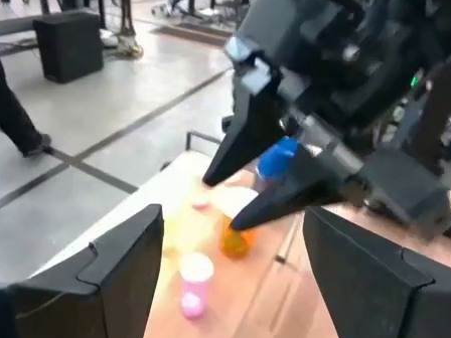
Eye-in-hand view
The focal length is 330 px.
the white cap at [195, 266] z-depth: 27 centimetres
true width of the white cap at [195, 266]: 3 centimetres
